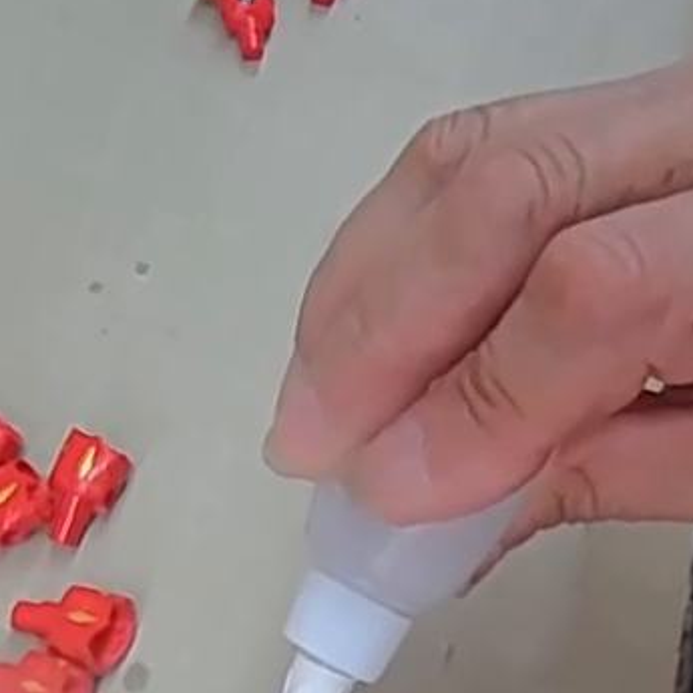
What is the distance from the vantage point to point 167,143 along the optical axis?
34.8 centimetres

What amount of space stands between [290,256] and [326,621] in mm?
166

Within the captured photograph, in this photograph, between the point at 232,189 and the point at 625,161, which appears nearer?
the point at 625,161

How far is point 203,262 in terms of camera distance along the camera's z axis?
1.079 feet

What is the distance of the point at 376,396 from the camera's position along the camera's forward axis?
0.168m

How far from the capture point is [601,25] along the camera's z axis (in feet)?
1.260

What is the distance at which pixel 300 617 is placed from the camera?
0.179 m

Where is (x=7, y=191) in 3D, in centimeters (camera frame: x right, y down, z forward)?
(-9.5, -4.3, 33.9)

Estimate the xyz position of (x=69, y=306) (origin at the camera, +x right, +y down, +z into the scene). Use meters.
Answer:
(-0.073, -0.011, 0.320)

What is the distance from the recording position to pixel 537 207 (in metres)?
0.157

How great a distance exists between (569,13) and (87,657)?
24.6 cm

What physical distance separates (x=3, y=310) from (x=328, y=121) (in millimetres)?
108

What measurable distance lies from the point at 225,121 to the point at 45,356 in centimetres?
9.0

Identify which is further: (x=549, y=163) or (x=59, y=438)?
(x=59, y=438)

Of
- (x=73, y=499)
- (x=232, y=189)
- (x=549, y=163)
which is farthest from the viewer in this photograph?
(x=232, y=189)

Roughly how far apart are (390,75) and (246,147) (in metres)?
0.052

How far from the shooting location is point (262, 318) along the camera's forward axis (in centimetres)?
32.1

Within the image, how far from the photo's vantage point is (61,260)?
32.6cm

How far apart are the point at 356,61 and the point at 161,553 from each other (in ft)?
0.548

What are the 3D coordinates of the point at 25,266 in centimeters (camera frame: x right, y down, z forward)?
(-8.6, -2.2, 32.6)

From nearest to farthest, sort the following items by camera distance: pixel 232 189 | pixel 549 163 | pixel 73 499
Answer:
pixel 549 163 < pixel 73 499 < pixel 232 189

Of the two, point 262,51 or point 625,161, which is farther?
point 262,51

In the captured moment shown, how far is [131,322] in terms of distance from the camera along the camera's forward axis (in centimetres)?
31.8
